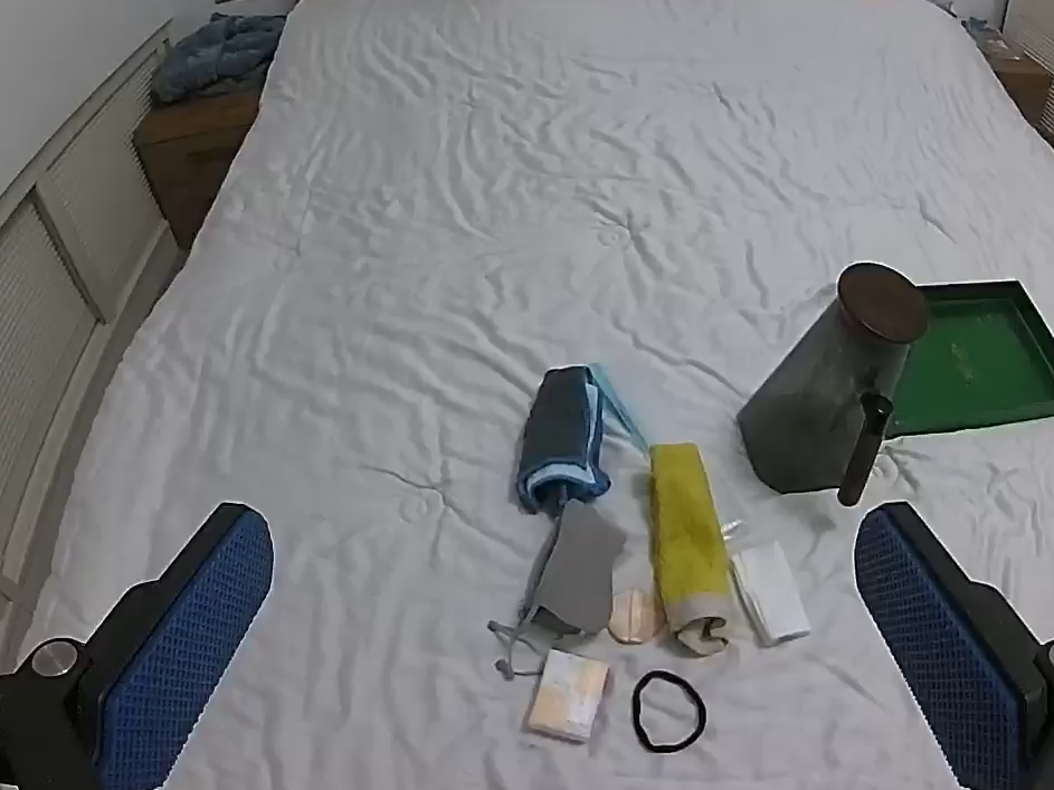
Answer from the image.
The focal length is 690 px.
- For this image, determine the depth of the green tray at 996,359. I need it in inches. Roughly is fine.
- Close to 30in.
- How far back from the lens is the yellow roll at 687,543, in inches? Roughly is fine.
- I'd say 23in.
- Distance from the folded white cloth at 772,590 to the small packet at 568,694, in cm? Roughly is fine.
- Close to 21cm.
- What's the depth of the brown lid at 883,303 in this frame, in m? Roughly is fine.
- Maybe 0.54m.
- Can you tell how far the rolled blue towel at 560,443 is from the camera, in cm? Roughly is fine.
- It's about 66cm away.
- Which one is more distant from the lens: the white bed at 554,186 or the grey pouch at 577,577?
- The white bed is farther.
